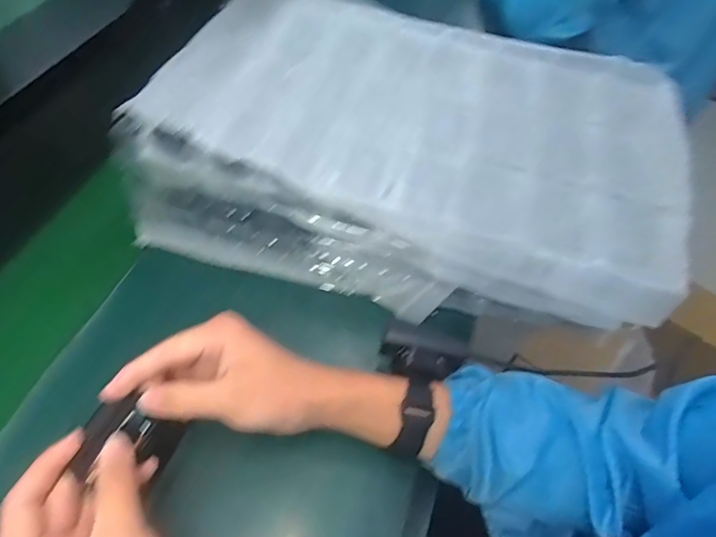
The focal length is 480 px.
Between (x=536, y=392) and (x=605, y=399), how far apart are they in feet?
0.181

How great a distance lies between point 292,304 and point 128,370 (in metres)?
0.193

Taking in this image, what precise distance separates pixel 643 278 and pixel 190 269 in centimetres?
40.8

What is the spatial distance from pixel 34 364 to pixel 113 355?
0.326ft

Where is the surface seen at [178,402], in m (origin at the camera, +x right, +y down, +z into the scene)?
(-0.125, 0.093, 0.328)

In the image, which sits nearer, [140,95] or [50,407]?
[50,407]

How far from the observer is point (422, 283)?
0.463 m

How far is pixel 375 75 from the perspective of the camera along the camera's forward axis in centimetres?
50.1

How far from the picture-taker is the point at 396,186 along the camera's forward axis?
0.419 meters

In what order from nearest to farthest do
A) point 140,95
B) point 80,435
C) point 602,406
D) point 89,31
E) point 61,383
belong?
point 80,435, point 602,406, point 61,383, point 140,95, point 89,31

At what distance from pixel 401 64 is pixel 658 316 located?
0.339 metres

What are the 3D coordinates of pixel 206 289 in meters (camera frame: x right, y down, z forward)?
(-0.159, 0.022, 0.492)

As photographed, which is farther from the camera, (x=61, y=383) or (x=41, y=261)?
(x=41, y=261)

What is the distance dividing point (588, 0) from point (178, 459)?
90.9cm

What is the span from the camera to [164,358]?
0.339 meters

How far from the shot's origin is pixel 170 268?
487mm

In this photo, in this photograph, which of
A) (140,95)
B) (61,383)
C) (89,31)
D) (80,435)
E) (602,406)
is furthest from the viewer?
(89,31)

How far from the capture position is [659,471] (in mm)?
338

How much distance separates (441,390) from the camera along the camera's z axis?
393 mm

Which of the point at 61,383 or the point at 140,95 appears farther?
the point at 140,95

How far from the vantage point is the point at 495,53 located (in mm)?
549

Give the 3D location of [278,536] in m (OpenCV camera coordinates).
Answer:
(-0.063, 0.209, 0.374)

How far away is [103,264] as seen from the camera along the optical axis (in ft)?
1.701
